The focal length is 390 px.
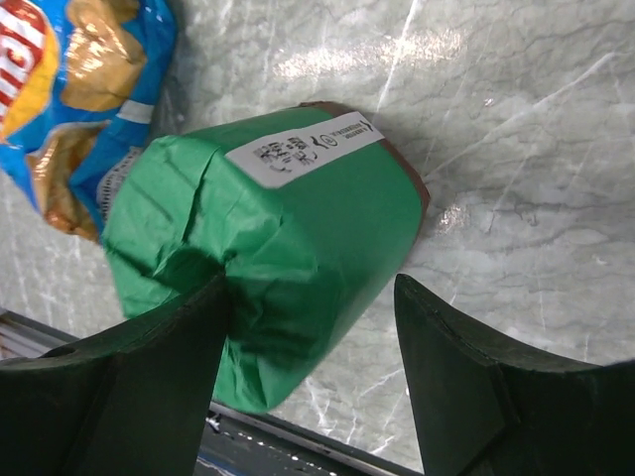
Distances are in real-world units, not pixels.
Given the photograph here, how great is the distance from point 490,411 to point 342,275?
0.228 ft

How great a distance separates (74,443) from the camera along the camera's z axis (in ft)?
0.21

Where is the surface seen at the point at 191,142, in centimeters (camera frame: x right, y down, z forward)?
(-4.4, -3.1, 12.8)

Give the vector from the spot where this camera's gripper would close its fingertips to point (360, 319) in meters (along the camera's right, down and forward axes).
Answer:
(0.029, 0.037, 0.107)

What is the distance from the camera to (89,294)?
17.16 inches

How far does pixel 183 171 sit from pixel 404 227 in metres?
0.10

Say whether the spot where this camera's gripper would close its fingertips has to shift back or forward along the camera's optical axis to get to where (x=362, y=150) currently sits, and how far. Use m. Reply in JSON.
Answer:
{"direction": "forward", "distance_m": 0.021}

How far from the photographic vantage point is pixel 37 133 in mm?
240

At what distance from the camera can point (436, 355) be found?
9.3 cm

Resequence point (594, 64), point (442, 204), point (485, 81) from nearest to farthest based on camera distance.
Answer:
point (594, 64) → point (485, 81) → point (442, 204)

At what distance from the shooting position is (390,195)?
16.7 centimetres

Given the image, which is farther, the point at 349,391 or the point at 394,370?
the point at 349,391

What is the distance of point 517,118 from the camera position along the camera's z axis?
0.17 m

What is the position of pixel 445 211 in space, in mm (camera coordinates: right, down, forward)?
(63, -13, 204)

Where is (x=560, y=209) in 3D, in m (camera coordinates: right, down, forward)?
(0.108, -0.012, 0.177)

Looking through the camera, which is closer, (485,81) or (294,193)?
(294,193)

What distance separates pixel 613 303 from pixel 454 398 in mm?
147

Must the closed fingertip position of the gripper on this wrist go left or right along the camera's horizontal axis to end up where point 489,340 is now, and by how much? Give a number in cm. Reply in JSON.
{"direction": "right", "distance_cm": 4.1}

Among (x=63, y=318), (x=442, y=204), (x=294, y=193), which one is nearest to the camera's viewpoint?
(x=294, y=193)

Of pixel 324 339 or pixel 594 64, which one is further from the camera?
pixel 594 64

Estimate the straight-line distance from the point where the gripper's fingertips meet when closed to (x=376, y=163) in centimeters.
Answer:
6.1

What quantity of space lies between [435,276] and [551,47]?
12.1 centimetres

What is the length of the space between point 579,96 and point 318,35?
5.02 inches

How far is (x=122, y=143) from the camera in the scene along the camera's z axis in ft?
0.83

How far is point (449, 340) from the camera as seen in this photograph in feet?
0.28

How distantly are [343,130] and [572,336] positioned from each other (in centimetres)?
15.3

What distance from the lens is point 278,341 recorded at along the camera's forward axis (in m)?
0.13
